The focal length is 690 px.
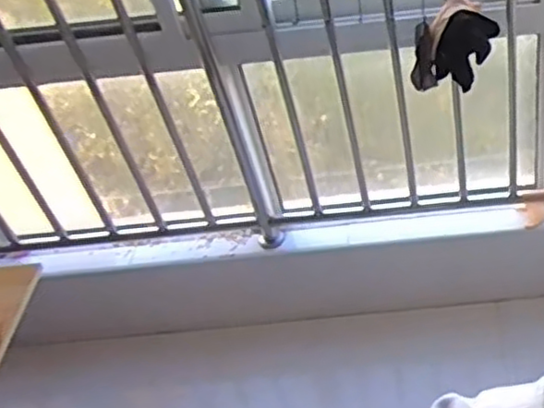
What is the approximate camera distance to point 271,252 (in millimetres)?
1857

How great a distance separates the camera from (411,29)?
142.6cm

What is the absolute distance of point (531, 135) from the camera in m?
1.613

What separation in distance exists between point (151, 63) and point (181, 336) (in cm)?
72.4

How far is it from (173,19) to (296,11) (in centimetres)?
26.2

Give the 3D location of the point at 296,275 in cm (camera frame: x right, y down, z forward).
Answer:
(7.2, 18.8, 187.8)

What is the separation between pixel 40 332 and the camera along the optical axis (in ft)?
6.015

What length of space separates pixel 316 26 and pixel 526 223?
741mm

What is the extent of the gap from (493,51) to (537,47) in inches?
4.90

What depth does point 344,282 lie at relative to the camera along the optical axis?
6.146 feet

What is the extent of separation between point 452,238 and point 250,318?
57.9cm

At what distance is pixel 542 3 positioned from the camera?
140.0 centimetres

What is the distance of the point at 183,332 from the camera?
1922mm

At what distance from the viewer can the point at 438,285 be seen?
1.844 metres

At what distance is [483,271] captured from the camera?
1.805 metres

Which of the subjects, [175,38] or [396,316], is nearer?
[175,38]

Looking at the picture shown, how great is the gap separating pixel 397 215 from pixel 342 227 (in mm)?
149

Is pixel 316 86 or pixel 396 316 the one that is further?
pixel 396 316

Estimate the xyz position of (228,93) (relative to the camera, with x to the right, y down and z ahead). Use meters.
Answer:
(-0.090, -0.254, 1.645)

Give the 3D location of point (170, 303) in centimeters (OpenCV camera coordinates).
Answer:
(-24.4, 25.3, 190.2)
